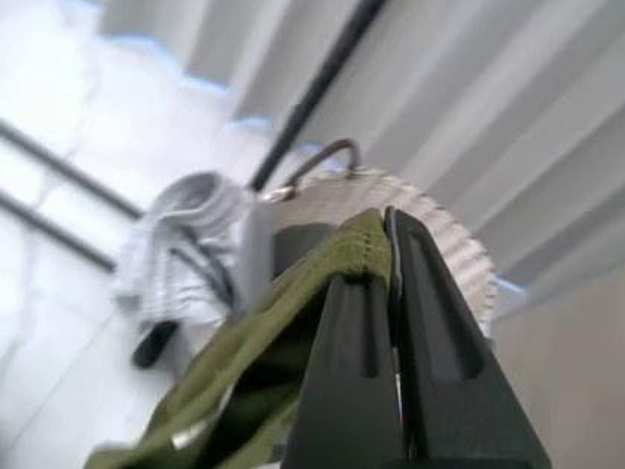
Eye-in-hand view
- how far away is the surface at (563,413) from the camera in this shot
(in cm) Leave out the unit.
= 107.6
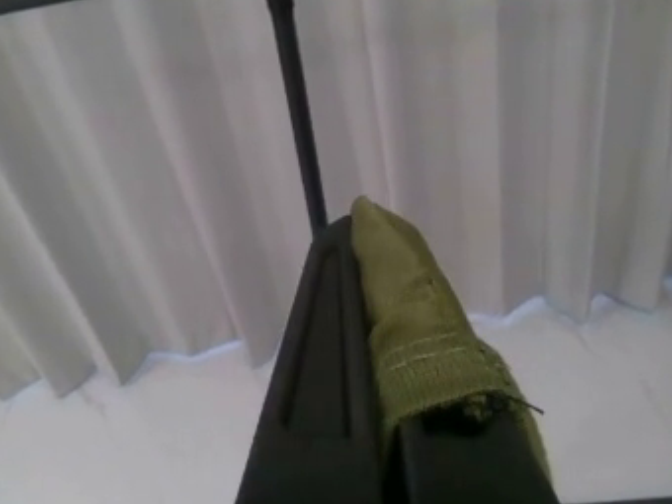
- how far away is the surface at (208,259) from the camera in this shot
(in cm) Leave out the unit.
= 149.3
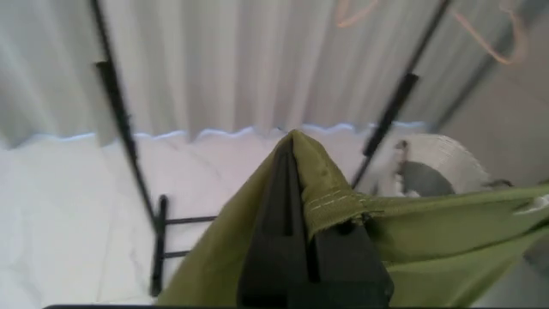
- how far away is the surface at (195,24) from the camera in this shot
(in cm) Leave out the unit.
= 110.0
